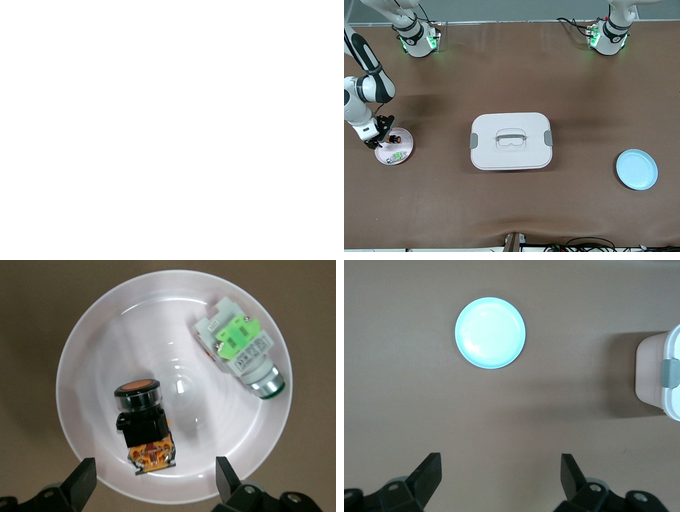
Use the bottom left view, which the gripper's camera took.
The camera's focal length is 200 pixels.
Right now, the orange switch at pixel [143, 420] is 0.041 meters from the gripper tips.
